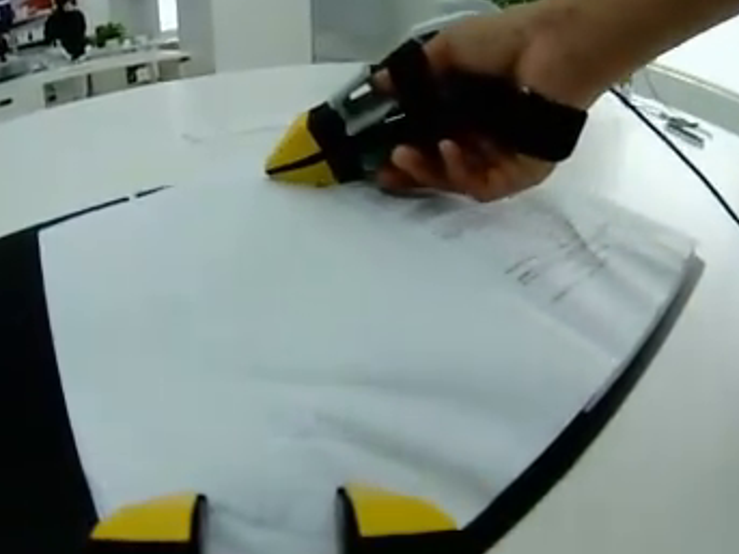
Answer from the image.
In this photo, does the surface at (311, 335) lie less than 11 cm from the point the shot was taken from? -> no
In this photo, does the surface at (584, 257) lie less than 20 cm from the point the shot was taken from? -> no
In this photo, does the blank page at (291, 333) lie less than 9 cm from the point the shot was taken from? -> no
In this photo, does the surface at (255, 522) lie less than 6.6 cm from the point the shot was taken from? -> no
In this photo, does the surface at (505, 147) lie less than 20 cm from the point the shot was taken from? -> no
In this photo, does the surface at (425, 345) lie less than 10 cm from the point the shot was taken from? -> no
